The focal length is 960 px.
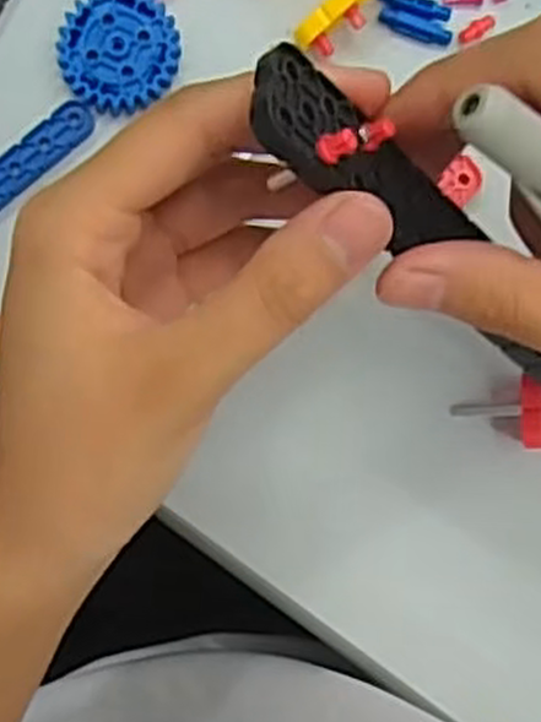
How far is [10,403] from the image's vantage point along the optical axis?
0.235 meters

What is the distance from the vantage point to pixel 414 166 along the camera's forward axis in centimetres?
24.5

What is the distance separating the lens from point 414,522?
12.67 inches

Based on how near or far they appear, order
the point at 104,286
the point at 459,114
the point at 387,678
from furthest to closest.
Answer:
1. the point at 387,678
2. the point at 104,286
3. the point at 459,114

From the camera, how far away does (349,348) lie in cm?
32.6

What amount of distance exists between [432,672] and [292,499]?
0.074 m

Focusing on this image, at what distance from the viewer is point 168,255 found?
270 mm

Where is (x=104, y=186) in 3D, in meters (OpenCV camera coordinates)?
(-0.039, -0.040, 0.227)

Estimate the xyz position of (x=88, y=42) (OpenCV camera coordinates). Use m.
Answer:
(-0.060, -0.104, 0.324)

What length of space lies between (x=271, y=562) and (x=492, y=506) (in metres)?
0.076

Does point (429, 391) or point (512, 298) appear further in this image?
point (429, 391)

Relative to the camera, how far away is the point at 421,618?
1.040ft

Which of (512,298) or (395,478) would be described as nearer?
(512,298)

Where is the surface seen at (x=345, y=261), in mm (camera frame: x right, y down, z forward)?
(17, -22, 219)

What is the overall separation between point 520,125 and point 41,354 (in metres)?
0.118

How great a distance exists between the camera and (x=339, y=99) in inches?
8.89

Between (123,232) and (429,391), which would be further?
(429,391)

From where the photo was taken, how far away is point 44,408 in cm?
23.0

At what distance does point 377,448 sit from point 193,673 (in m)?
0.125

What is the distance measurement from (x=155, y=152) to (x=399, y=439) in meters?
0.141

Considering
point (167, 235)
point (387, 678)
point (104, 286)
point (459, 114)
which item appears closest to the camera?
point (459, 114)

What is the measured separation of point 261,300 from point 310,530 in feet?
0.423

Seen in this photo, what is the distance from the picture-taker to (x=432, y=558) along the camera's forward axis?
32.0 cm
